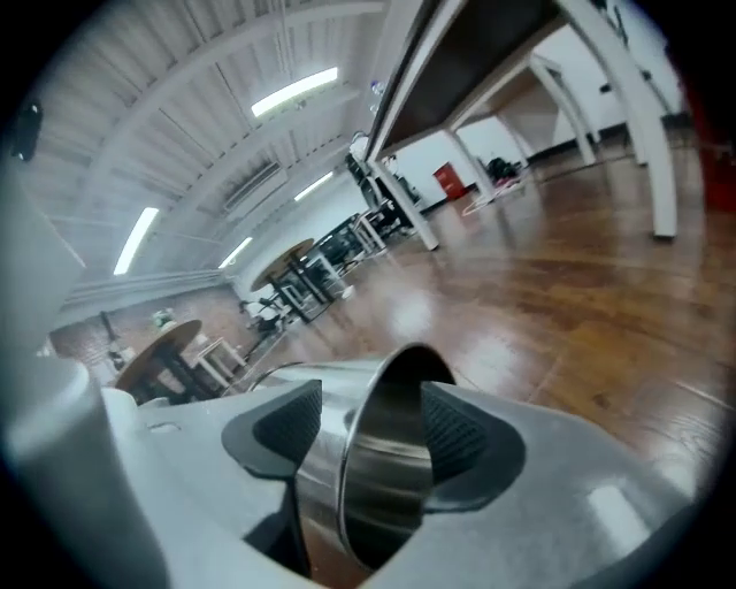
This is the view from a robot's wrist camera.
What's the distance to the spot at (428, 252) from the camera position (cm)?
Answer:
113.7 cm.
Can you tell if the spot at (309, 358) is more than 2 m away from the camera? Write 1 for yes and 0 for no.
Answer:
0
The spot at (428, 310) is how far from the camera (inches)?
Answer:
23.2 in.
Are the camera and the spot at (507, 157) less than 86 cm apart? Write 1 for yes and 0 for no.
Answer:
0
